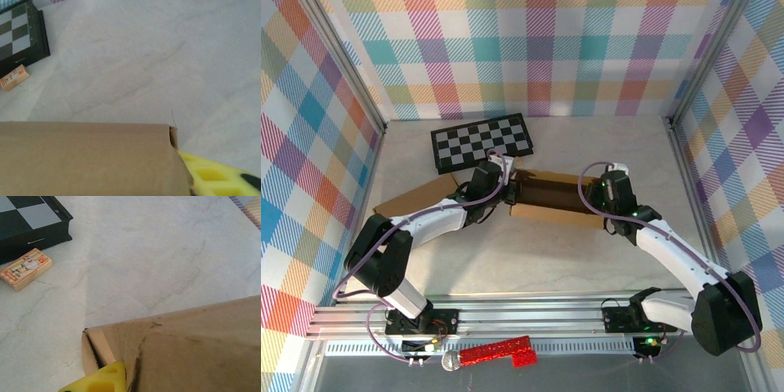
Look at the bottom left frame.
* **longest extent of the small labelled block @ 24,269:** 6 cm
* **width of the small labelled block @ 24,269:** 3 cm
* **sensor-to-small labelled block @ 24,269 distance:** 22 cm
